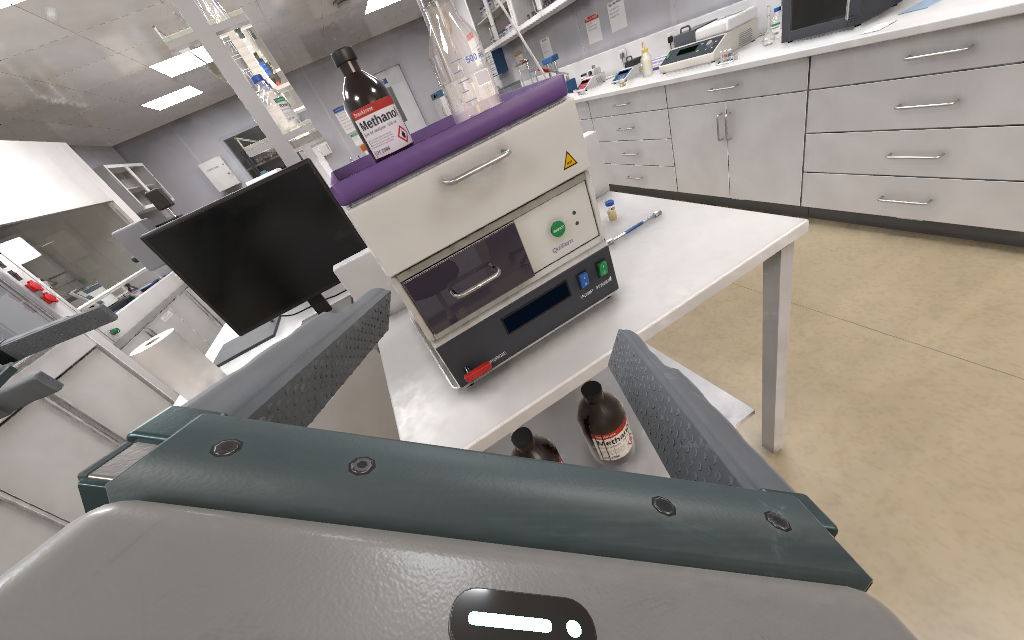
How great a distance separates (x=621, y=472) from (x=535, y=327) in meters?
0.620

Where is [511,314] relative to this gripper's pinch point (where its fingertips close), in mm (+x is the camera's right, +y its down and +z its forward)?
(4, -15, 454)

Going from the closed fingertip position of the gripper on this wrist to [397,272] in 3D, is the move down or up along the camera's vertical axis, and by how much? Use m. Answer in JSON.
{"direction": "up", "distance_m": 0.076}

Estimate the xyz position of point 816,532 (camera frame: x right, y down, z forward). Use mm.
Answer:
(61, 42, 72)

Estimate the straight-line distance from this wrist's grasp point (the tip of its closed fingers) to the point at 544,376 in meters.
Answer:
0.458

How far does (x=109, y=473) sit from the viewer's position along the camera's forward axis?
0.223 feet

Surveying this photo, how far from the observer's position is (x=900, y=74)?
139.7 cm

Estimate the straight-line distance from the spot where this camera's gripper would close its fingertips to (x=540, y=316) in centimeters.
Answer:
48.8

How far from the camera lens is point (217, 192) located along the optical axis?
6.235m

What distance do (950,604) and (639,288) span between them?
3.209ft

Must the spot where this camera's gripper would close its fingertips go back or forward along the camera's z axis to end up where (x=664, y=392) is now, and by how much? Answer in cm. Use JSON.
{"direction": "back", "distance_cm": 6.1}

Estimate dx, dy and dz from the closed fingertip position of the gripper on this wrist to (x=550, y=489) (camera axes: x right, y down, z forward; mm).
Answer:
(12, 27, -138)

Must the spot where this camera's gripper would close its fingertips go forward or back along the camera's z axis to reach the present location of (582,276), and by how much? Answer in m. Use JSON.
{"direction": "forward", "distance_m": 0.475}

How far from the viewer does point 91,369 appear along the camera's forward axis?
207.5 cm

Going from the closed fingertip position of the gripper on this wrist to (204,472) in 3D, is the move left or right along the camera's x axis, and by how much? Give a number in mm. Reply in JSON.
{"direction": "left", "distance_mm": 46}

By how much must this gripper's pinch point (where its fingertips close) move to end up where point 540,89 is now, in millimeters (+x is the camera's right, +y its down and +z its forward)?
(47, -345, 328)

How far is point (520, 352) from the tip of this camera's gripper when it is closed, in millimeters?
507

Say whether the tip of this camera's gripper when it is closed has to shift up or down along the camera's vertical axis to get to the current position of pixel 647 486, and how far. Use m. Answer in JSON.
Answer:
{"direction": "down", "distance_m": 0.029}

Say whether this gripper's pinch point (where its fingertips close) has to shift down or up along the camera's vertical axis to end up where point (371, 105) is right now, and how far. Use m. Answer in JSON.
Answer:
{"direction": "up", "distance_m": 0.345}

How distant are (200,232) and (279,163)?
9.175 m
